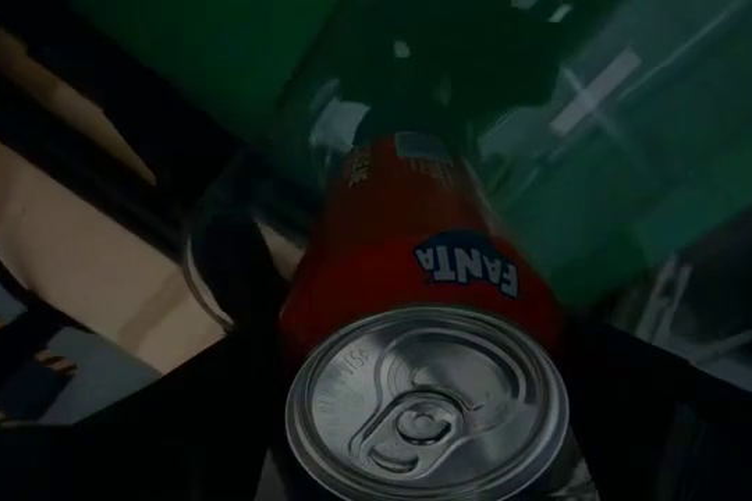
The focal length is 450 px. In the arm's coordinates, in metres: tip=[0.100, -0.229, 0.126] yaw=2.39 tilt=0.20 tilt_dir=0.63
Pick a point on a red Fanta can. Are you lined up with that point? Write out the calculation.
Red Fanta can: pixel (425, 369)
Spot straight below the gripper: (407, 333)
Gap right in the image ≈ 0.002 m
Gap up in the image ≈ 0.013 m (measured in the arm's xy plane; from this camera angle, the point appears below the landing spot)
Image right, in the arm's axes = (cos(yaw), sin(yaw)) = (cos(2.39), sin(2.39)) = (-0.731, 0.683)
Image up, in the arm's axes = (-sin(yaw), cos(yaw)) = (-0.683, -0.731)
Move = gap right × image right + gap up × image up = 0.002 × (-0.731, 0.683) + 0.013 × (-0.683, -0.731) = (-0.010, -0.008) m
New position = tip + move = (0.100, -0.229) + (-0.010, -0.008) = (0.090, -0.237) m
Distance to move = √((-0.010)² + (-0.008)²) = 0.013 m
Lined up (within 0.02 m)? 0.013 < 0.02, so yes
